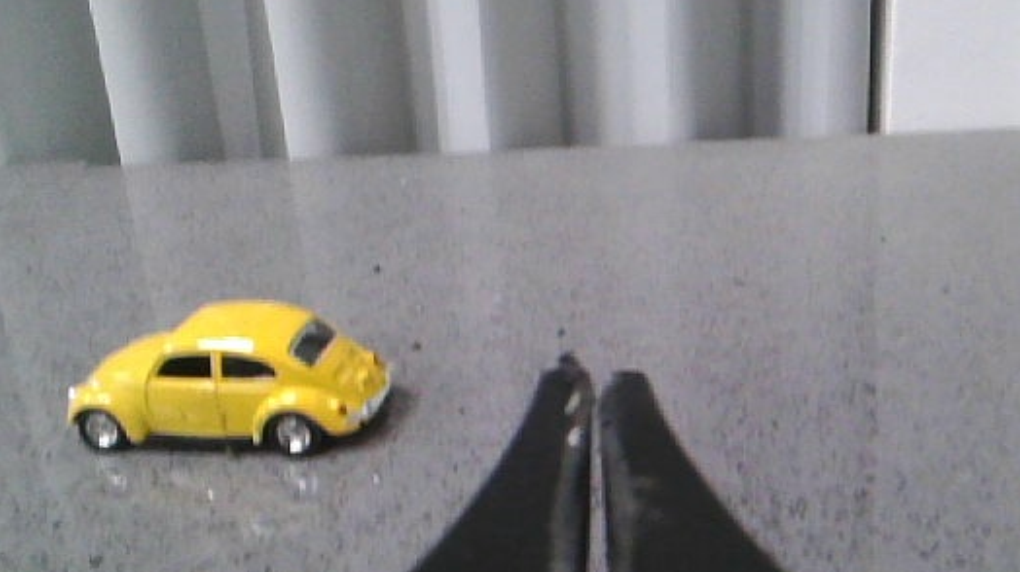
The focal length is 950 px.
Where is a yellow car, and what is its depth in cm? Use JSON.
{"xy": [255, 370], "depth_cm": 32.3}
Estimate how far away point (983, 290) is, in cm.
41.5
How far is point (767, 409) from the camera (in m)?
0.334
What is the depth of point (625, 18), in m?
0.661
